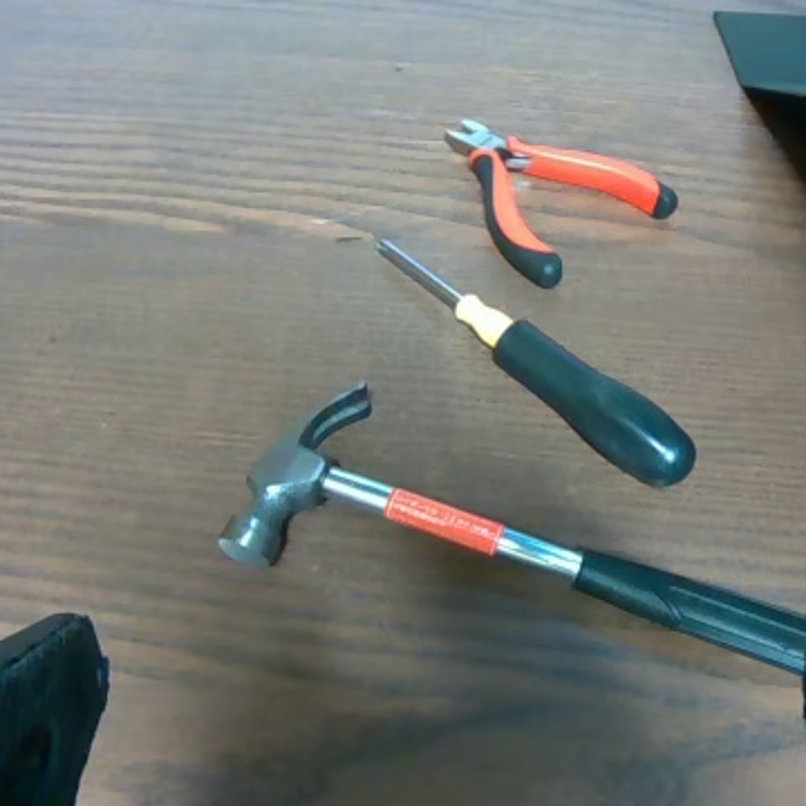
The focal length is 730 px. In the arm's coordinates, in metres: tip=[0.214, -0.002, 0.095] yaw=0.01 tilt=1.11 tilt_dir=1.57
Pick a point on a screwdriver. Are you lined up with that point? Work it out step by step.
Screwdriver: at (612, 415)
Spot straight below the gripper: (441, 799)
Error right in the image ~ 0.051 m
Error up in the image ~ 0.107 m
Image right, in the arm's axes = (cos(yaw), sin(yaw)) = (cos(0.01), sin(0.01)) = (1.000, 0.010)
Image up, in the arm's axes = (-sin(yaw), cos(yaw)) = (-0.010, 1.000)
Move = error right * image right + error up * image up = 0.051 * (1.000, 0.010) + 0.107 * (-0.010, 1.000) = (0.050, 0.108) m
New position = tip + move = (0.214, -0.002) + (0.050, 0.108) = (0.264, 0.106) m
Length of the move = sqrt(0.050**2 + 0.108**2) = 0.119 m
Lined up (within 0.02 m)? 0.119 >= 0.02, so no
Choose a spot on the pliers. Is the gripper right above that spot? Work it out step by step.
Pliers: at (502, 155)
Spot straight below the gripper: (441, 799)
Error right in the image ~ 0.021 m
Error up in the image ~ 0.254 m
Image right, in the arm's axes = (cos(yaw), sin(yaw)) = (cos(0.01), sin(0.01)) = (1.000, 0.010)
Image up, in the arm's axes = (-sin(yaw), cos(yaw)) = (-0.010, 1.000)
Move = error right * image right + error up * image up = 0.021 * (1.000, 0.010) + 0.254 * (-0.010, 1.000) = (0.018, 0.254) m
New position = tip + move = (0.214, -0.002) + (0.018, 0.254) = (0.232, 0.252) m
Length of the move = sqrt(0.018**2 + 0.254**2) = 0.255 m
Lined up (within 0.02 m)? 0.255 >= 0.02, so no
